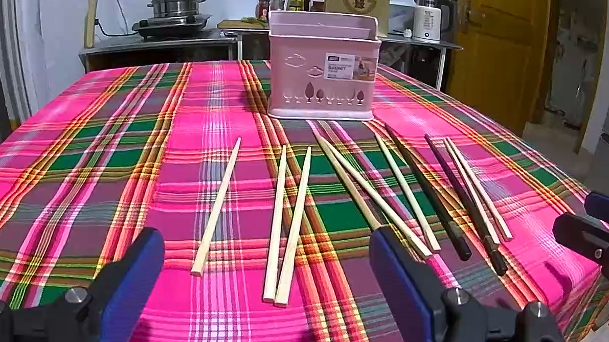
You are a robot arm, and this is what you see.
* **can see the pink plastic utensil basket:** yes
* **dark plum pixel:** dark plum not found
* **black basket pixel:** black basket not found
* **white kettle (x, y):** (430, 18)
